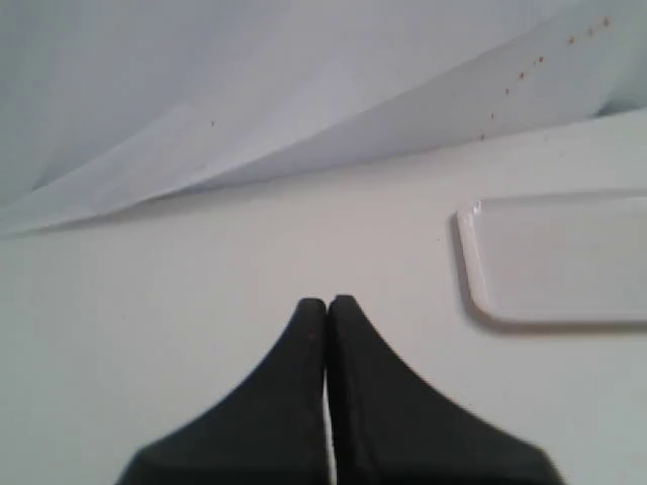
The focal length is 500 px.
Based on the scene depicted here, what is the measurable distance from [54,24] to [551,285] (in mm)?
558

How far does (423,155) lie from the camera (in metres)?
0.684

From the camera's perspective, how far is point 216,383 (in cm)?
38.1

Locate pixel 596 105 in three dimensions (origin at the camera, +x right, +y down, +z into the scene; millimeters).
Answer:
(373, -156, 683)

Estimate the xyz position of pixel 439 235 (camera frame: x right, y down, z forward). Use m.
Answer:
(0.119, 0.016, 0.506)

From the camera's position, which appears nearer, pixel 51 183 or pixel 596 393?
pixel 596 393

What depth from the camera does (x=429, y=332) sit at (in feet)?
1.287

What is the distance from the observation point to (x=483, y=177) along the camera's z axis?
600 millimetres

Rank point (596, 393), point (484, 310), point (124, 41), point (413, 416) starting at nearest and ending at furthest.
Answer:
point (413, 416) < point (596, 393) < point (484, 310) < point (124, 41)

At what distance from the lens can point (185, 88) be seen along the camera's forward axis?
584 millimetres

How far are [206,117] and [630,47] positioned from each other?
54.4cm

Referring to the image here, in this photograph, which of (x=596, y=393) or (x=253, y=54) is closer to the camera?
(x=596, y=393)

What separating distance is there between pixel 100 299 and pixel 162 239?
11.0 cm

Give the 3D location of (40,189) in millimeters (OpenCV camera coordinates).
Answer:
(-356, -39, 638)

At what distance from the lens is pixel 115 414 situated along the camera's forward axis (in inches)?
14.64

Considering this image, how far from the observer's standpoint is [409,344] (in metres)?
0.385

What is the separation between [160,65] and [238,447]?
574 mm

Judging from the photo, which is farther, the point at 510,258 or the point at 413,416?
the point at 510,258

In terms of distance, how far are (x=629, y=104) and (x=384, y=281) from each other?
1.570 feet

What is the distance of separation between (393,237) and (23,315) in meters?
0.382

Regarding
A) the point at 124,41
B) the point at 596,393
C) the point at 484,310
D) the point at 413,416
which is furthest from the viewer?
the point at 124,41

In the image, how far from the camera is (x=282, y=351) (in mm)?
94

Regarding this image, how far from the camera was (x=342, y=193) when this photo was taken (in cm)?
62.5
